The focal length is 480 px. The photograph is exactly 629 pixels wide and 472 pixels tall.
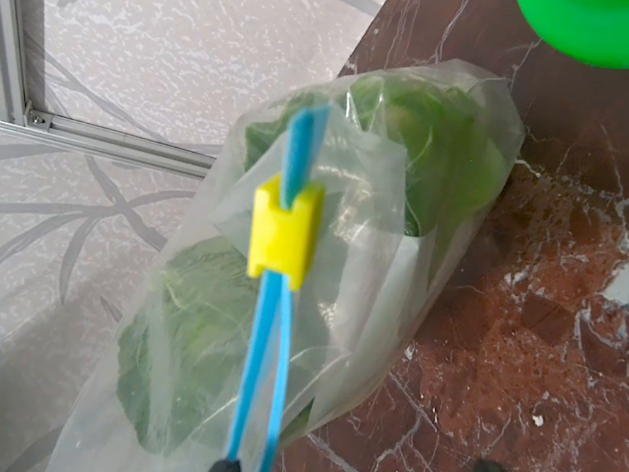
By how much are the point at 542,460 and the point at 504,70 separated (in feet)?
0.72

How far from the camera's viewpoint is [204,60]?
0.65m

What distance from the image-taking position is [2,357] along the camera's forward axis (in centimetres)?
65.3

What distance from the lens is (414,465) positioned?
1.075ft

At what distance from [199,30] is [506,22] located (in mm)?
417

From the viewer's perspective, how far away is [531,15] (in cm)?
15.6

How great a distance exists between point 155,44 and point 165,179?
0.24 m

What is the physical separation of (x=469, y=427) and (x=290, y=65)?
506 mm

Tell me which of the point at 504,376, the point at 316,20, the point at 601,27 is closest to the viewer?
the point at 601,27

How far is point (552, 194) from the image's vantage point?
0.25m

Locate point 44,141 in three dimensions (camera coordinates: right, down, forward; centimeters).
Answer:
(-41.2, -13.8, 76.1)

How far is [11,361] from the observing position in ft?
2.15

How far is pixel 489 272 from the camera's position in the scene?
290 millimetres

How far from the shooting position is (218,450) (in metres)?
0.17

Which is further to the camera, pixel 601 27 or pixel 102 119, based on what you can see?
pixel 102 119

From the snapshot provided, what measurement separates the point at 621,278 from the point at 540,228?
5.5 cm

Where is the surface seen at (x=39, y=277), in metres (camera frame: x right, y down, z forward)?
(-0.380, 0.052, 0.699)

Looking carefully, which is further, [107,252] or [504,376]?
[107,252]

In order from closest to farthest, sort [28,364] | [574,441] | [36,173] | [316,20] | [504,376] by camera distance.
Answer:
1. [574,441]
2. [504,376]
3. [316,20]
4. [28,364]
5. [36,173]

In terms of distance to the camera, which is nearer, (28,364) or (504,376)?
(504,376)

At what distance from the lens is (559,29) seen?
0.469ft

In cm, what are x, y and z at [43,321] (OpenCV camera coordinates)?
(-36.4, 10.6, 68.3)

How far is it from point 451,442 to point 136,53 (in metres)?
0.59
